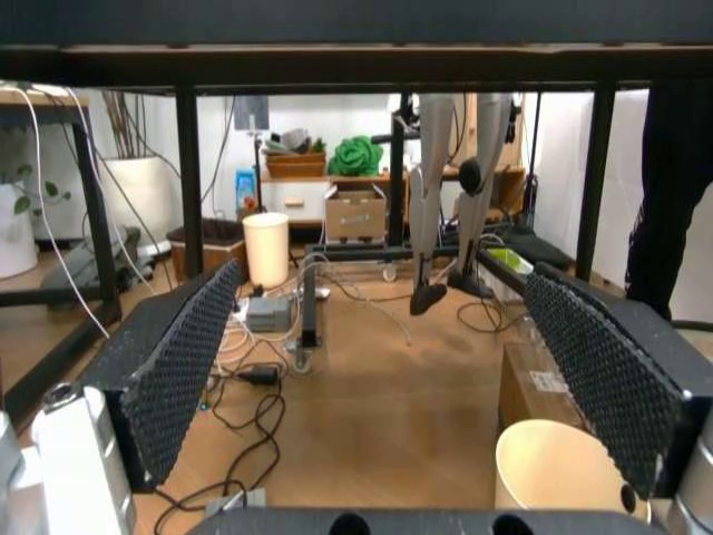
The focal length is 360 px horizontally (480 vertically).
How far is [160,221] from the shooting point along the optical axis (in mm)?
2258

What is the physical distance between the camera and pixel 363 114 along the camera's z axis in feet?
8.31

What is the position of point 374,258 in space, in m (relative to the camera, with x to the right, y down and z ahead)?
(0.119, -0.048, 2.094)

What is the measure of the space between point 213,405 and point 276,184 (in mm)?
1331

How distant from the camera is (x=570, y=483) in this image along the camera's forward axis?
682 millimetres

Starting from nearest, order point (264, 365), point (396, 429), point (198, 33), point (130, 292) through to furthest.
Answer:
point (198, 33) < point (396, 429) < point (264, 365) < point (130, 292)

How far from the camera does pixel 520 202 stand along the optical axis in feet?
8.20

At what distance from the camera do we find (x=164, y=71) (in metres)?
0.29

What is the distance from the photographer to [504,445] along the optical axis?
25.93 inches

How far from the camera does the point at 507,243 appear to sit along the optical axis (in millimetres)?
2354

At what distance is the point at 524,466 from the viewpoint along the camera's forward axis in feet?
2.23

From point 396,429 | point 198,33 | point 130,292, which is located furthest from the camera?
point 130,292

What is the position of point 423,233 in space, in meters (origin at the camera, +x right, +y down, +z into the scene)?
(0.239, -0.091, 1.253)

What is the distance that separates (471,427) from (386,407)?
268 millimetres

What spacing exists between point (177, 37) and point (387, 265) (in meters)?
1.88

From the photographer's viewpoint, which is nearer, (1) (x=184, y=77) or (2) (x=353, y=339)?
(1) (x=184, y=77)

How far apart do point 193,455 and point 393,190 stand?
1392 millimetres

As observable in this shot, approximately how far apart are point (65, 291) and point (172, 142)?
3.636 feet

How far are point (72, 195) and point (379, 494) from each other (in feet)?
8.59

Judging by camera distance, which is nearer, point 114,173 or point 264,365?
point 264,365

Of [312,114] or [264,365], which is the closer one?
[264,365]

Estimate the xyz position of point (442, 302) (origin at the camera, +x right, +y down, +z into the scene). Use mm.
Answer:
(452, 128, 1863)

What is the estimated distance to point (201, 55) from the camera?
0.28 meters
